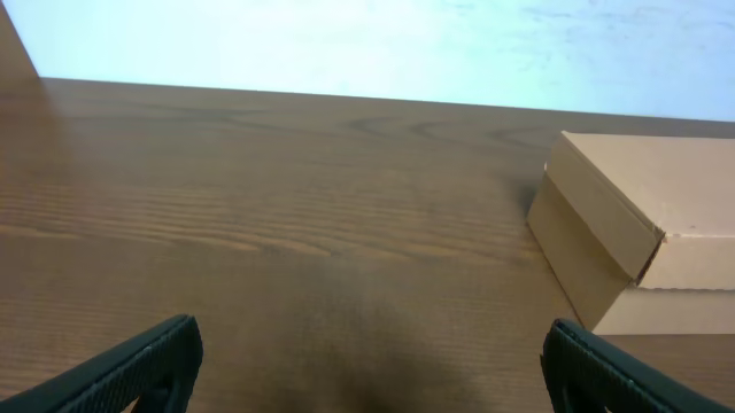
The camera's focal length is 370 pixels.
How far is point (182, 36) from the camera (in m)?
0.551
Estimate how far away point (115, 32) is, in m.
0.552
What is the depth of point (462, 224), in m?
0.368
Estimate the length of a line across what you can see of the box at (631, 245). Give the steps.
True size ≈ 15.6 cm
Opposite edges: (631, 137), (631, 333)
Size in the image = 333 − 137 = 196 px
